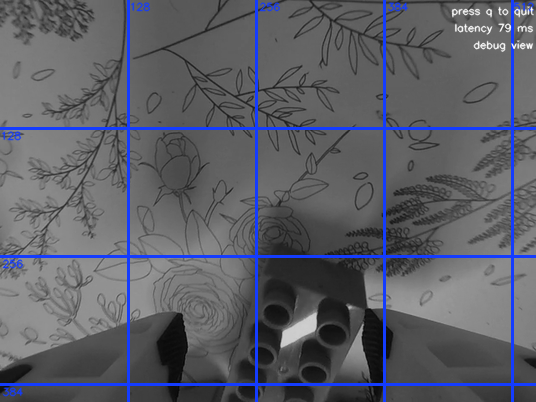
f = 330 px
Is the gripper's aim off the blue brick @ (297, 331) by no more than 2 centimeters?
Yes.
